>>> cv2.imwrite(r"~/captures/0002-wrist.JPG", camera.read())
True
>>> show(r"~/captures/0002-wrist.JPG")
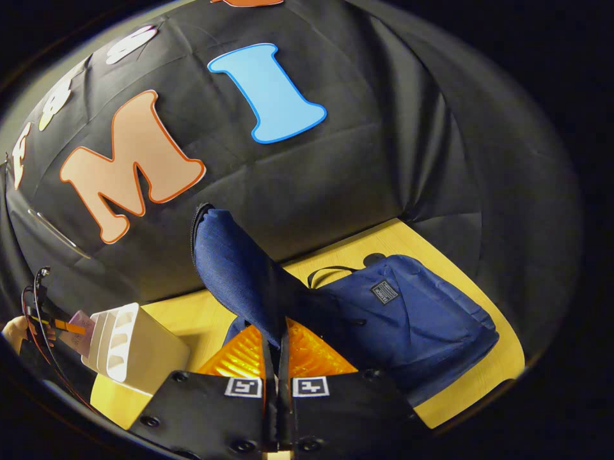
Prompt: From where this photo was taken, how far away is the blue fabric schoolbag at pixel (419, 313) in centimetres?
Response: The camera is 25.6 cm from the blue fabric schoolbag at pixel (419, 313).

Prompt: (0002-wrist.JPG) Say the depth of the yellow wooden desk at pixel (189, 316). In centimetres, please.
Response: Around 53.4 cm.

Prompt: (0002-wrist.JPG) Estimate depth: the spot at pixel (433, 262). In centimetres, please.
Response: Around 40.6 cm.

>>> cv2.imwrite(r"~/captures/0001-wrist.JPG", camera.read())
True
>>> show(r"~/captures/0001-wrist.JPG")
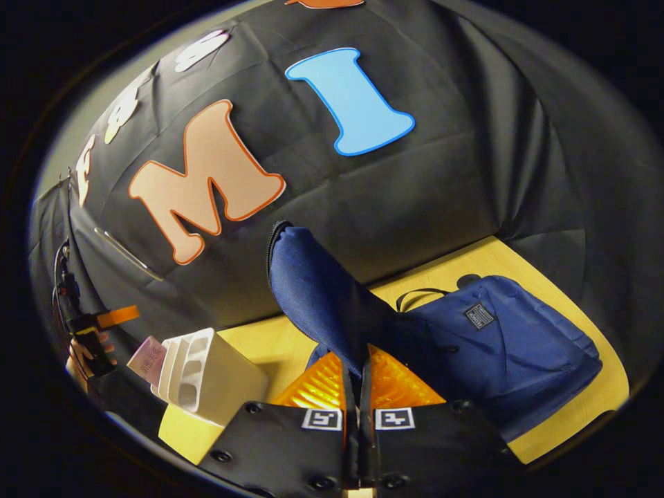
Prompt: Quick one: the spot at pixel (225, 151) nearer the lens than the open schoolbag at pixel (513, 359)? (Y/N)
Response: N

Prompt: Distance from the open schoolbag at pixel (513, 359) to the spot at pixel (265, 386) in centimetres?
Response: Around 53.5 cm.

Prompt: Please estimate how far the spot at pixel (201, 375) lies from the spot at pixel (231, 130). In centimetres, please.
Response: 56.6 cm or so.

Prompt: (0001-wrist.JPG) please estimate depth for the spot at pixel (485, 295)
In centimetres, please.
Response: Roughly 28.4 cm from the viewpoint.

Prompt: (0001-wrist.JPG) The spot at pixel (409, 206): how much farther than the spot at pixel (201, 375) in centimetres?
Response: The gap is 16.9 cm.

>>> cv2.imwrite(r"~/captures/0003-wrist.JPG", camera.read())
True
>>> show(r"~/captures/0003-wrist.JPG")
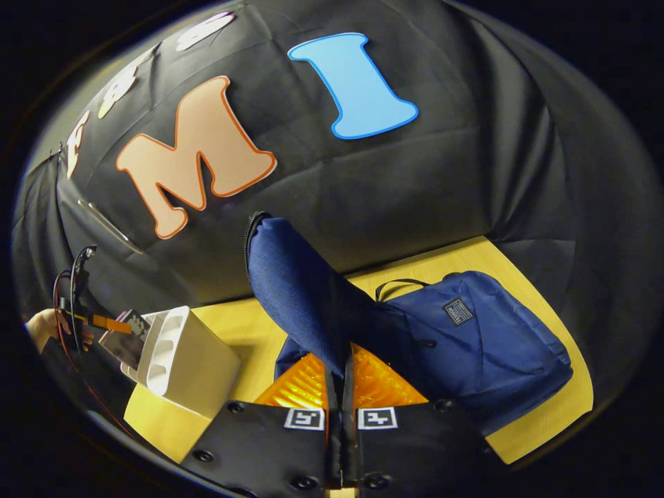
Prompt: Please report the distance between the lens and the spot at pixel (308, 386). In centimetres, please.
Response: Somewhere near 8.8 cm.

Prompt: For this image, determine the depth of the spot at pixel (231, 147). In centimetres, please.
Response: That's 39.6 cm.

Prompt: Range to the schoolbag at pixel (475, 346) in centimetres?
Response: It's 22.8 cm away.

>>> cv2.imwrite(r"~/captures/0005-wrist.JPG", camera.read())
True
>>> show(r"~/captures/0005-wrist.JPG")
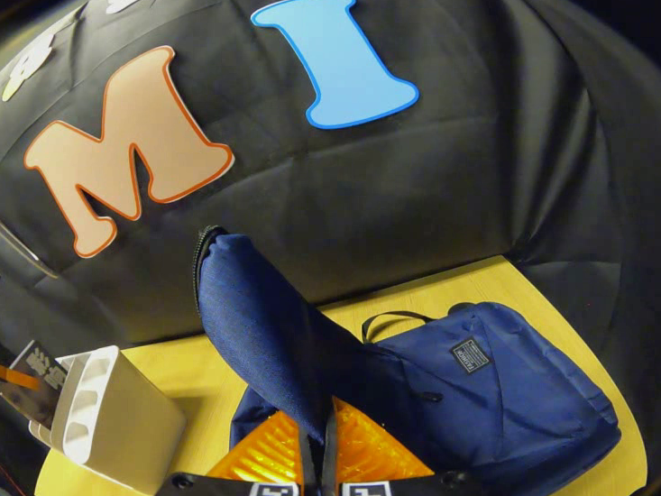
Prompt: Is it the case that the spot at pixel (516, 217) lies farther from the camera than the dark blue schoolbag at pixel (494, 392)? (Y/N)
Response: Y

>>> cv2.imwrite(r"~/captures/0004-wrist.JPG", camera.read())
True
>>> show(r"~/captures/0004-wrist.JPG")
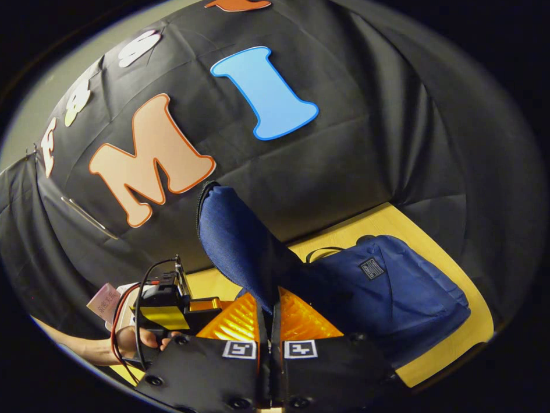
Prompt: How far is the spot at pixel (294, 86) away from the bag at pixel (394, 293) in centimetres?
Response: approx 54.2 cm

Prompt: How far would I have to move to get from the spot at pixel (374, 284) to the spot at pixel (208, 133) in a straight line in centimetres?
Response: Approximately 53.0 cm.

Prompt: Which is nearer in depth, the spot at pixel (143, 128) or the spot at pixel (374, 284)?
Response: Going with the spot at pixel (374, 284).

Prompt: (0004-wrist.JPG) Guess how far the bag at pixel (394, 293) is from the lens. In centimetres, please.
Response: It's roughly 22.6 cm from the lens.

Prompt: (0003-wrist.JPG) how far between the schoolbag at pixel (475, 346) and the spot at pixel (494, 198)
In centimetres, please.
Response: The distance is about 41.2 cm.

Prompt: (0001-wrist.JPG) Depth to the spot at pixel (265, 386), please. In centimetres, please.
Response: Approximately 44.2 cm.

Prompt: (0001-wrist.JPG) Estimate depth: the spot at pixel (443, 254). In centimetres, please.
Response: Around 52.8 cm.

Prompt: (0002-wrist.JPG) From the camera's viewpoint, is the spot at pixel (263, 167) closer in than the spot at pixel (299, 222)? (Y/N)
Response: Y

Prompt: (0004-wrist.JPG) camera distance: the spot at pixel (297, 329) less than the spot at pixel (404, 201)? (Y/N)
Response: Y

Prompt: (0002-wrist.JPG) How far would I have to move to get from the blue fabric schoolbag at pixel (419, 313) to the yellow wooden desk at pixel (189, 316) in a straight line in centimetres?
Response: Approximately 64.6 cm.

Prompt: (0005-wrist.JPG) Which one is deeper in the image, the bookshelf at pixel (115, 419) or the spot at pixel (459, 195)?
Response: Looks like the spot at pixel (459, 195).

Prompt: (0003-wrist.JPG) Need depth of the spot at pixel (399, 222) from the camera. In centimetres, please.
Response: About 48.6 cm.

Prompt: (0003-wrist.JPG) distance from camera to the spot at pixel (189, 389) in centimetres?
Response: Maybe 26.8 cm.

